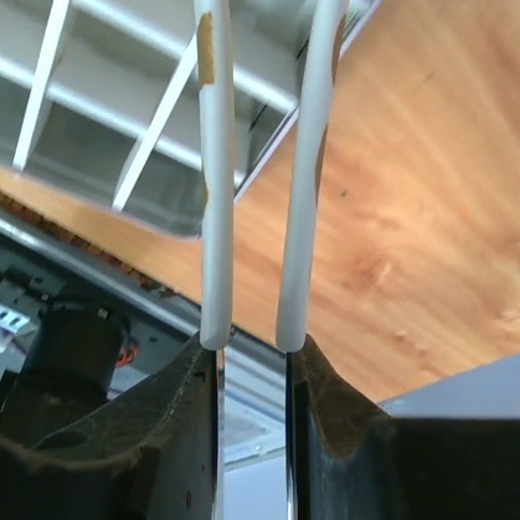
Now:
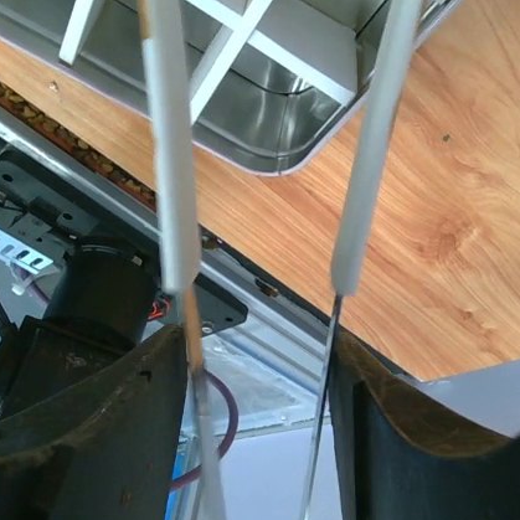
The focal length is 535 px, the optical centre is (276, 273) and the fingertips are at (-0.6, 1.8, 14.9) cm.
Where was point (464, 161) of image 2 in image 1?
[363, 211]
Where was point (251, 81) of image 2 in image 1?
[176, 161]
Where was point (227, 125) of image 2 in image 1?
[160, 198]
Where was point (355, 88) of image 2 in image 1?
[244, 171]
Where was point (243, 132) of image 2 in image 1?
[170, 202]
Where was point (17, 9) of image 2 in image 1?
out of view
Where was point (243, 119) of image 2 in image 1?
[171, 191]
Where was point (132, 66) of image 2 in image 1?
[77, 161]
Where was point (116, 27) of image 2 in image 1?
[60, 129]
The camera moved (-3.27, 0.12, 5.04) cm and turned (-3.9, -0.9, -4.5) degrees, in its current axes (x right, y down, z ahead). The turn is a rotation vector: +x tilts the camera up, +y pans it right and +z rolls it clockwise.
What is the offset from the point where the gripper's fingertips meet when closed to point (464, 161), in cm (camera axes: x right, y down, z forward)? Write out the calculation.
Same point in image 1: (363, 211)
Lens distortion: small
With the camera's turn undone = (363, 211) rotated by (3.9, 0.9, 4.5) degrees = (379, 181)
Disparity in x = 379 − 464 = -85 px
Pixels from centre = 379 − 276 = 103 px
Depth = (focal length × move right − pixels from centre × move ahead) ÷ disparity = (535 × (-3.27) − 103 × 5.04) ÷ (-85) = (-1749.45 − 519.12) ÷ (-85) = -2268.57 ÷ (-85) = 26.7 cm
Right of the camera ≈ 9.5 cm
Down from the camera ≈ -5.7 cm
Offset = (right, down, depth) − fingertips = (9.5, -5.7, 26.7) − (-0.6, 1.8, 14.9) = (10.1, -7.5, 11.8) cm
Between the fingers? no
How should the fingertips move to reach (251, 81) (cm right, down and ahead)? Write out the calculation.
Same point in image 1: (176, 161)
Lens distortion: small
With the camera's turn undone = (176, 161) rotated by (3.9, 0.9, 4.5) degrees = (194, 115)
Disparity in x = 194 − 251 = -57 px
Pixels from centre = 194 − 276 = -82 px
Depth = (focal length × move right − pixels from centre × move ahead) ÷ disparity = (535 × (-3.27) − (-82) × 5.04) ÷ (-57) = (-1749.45 − (-413.28)) ÷ (-57) = -1336.17 ÷ (-57) = 23.4 cm
Right of the camera = (x − centre x) × depth ÷ focal length = (251 − 276) × 23.4 ÷ 535 = -1.1 cm
Down from the camera = (y − centre y) × depth ÷ focal length = (81 − 273) × 23.4 ÷ 535 = -8.4 cm
Offset = (right, down, depth) − fingertips = (-1.1, -8.4, 23.4) − (-0.6, 1.8, 14.9) = (-0.5, -10.2, 8.5) cm
Between the fingers? no
